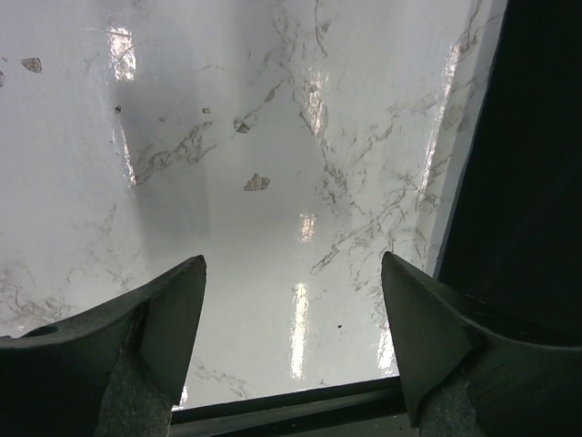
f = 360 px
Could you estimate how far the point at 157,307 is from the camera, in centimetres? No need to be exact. Approx. 10 cm
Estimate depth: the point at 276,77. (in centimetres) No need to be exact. Approx. 13 cm
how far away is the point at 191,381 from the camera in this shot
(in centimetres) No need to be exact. Approx. 20 cm
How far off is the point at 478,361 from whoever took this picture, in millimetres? Approx. 71 mm
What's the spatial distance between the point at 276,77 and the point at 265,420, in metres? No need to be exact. Approx. 0.21 m
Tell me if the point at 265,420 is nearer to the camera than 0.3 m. Yes
